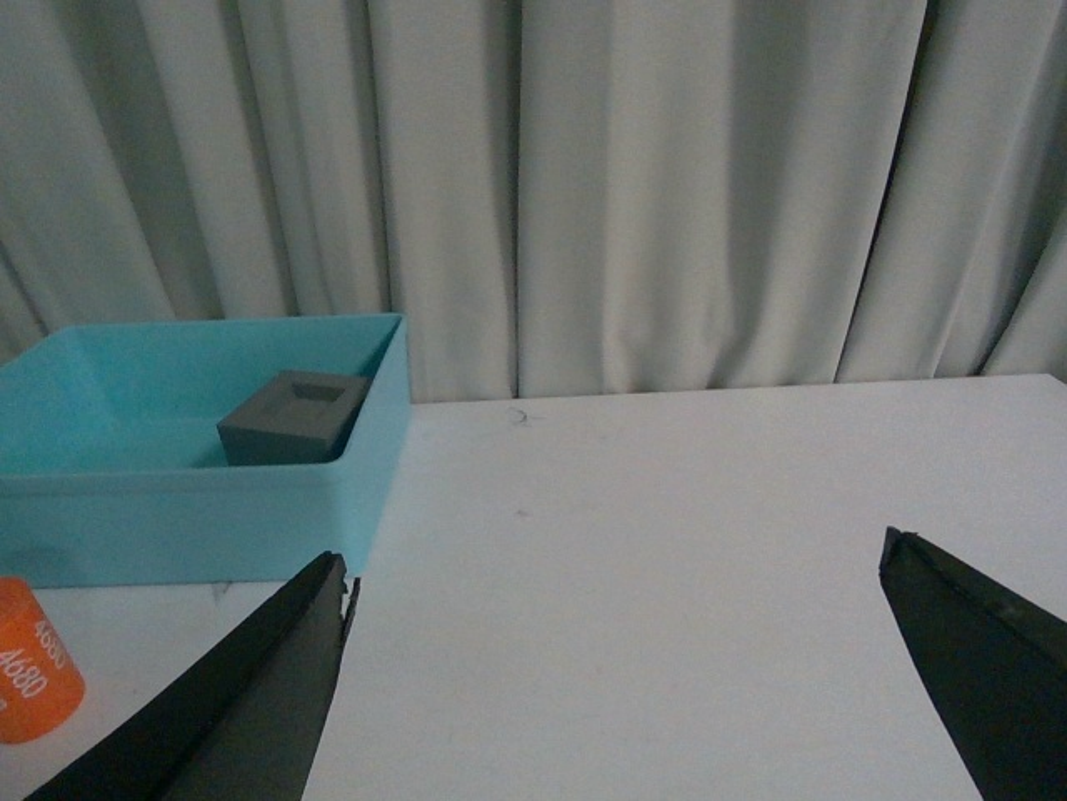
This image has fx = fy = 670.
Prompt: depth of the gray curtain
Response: It's about 0.544 meters away.

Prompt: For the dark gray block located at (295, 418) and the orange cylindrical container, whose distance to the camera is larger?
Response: The dark gray block, by depth.

